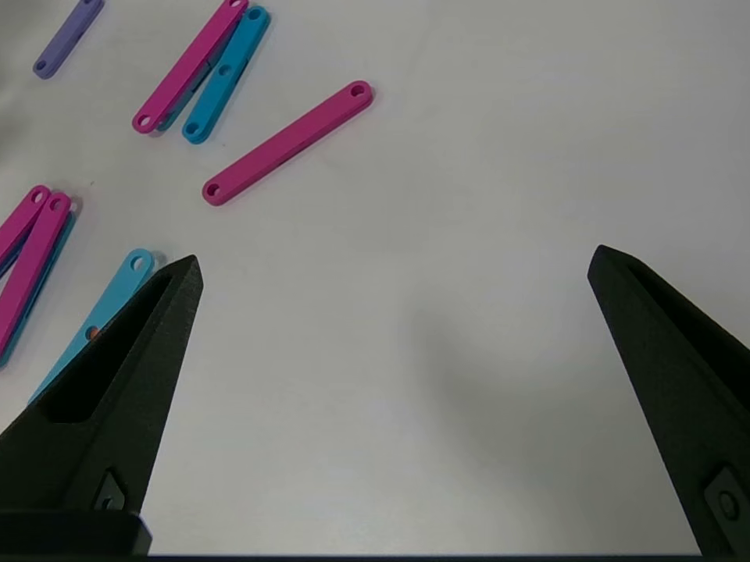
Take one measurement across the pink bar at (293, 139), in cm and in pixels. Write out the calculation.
True size: about 12.8 cm
Endpoints: (205, 199), (370, 87)
Size in pixels = sqrt((370 - 205)^2 + (199 - 87)^2) = 199 px
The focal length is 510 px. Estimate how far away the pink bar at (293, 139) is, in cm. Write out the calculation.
Distance = focal length * true size / size in pixels = 510 * 12.8 / 199 = 32.8 cm
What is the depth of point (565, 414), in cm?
23.8
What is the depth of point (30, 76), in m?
0.426
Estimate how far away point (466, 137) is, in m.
0.303
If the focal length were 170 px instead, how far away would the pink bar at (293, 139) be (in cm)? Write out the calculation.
Distance = focal length * true size / size in pixels = 170 * 12.8 / 199 = 10.9 cm
